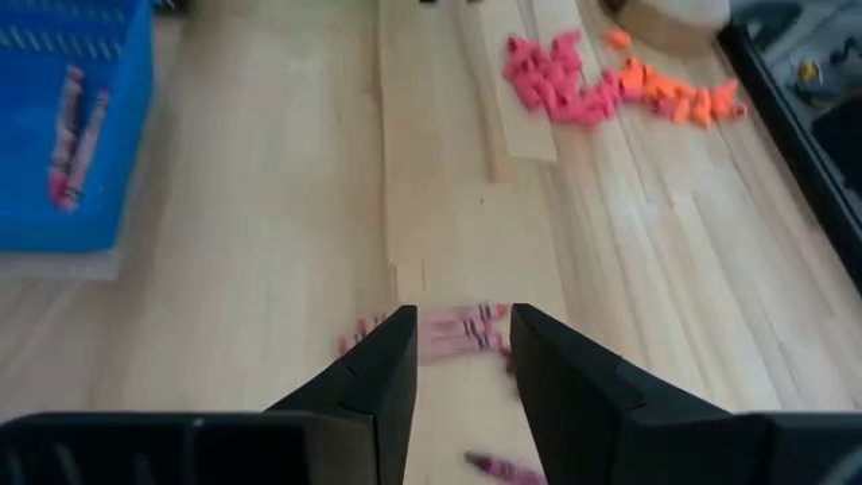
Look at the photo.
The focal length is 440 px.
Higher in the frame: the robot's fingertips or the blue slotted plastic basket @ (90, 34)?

The blue slotted plastic basket @ (90, 34) is higher in the frame.

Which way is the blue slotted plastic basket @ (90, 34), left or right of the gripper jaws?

Easy: left.

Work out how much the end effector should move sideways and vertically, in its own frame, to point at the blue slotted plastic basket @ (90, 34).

The gripper should go 21 cm to the left and 8 cm up.

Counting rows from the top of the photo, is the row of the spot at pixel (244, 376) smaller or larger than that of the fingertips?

The row number is larger for the spot at pixel (244, 376).

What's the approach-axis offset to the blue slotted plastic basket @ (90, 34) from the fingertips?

Approx. 18 cm.

